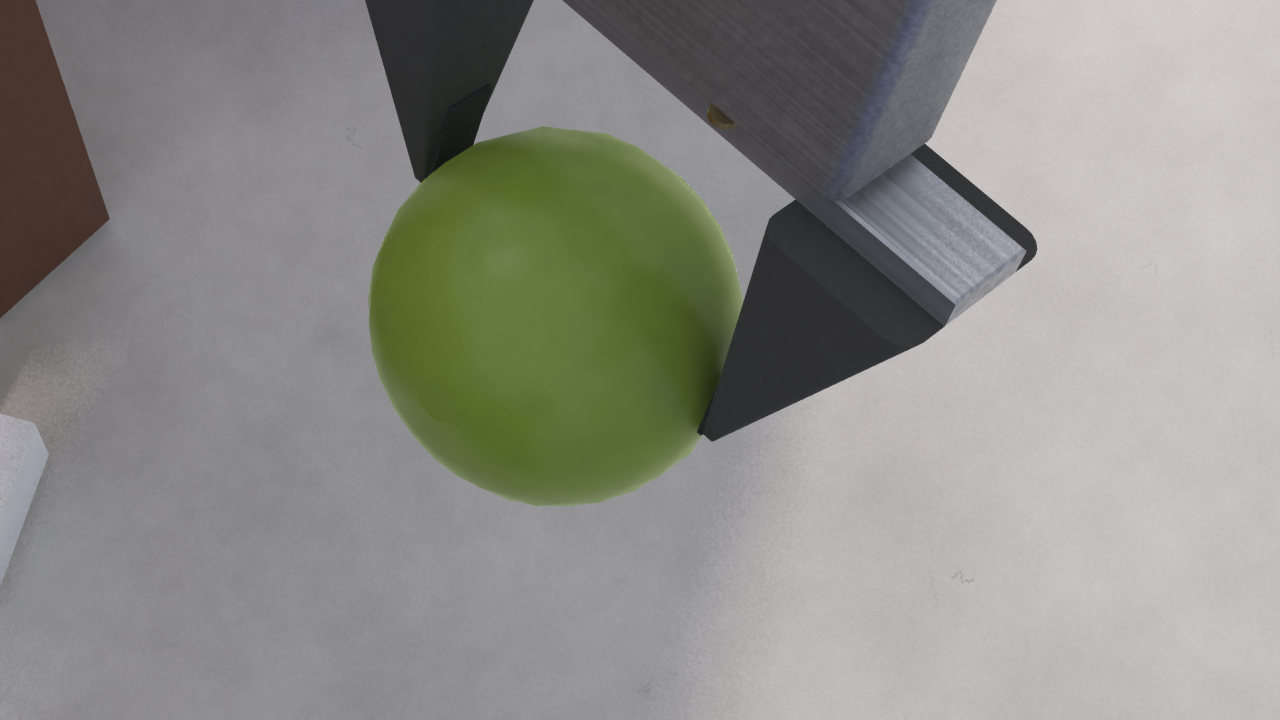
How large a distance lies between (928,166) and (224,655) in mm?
279

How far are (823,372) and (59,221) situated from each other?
294 millimetres

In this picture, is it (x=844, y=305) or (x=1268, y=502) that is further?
(x=1268, y=502)

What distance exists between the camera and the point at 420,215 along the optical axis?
0.535 m

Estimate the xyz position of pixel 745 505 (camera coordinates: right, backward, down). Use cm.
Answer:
(2.4, -74.3, 3.3)

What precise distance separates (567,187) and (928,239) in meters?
0.069

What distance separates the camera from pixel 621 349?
0.522 metres

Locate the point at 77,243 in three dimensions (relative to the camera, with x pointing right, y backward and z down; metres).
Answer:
(-0.129, -0.759, -0.027)

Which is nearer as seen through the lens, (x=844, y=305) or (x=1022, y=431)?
(x=844, y=305)

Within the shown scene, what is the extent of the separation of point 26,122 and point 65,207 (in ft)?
0.155

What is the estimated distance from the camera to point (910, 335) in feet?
1.578

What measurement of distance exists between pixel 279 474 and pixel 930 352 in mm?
151

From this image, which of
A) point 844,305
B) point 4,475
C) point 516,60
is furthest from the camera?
point 516,60

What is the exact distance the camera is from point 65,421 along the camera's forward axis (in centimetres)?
74.8

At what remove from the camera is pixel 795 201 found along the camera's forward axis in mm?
492

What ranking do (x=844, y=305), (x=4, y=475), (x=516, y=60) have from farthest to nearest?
(x=516, y=60) > (x=4, y=475) > (x=844, y=305)

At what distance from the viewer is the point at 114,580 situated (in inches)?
28.94

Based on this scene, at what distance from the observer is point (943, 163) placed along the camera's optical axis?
50.5 centimetres

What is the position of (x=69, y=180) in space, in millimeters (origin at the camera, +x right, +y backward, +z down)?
(-126, -732, -40)

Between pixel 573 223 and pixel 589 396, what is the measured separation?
0.028 m

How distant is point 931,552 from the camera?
740 mm

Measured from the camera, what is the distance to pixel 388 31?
53.3 cm
